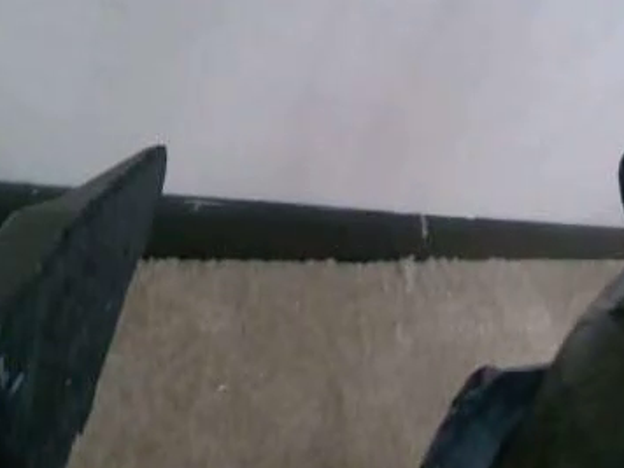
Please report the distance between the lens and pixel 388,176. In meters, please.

Roughly 0.487 m.

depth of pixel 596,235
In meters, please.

0.753 m or so.

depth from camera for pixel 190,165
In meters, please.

0.394 m, roughly.

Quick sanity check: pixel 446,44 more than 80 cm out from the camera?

no

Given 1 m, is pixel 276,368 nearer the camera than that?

yes

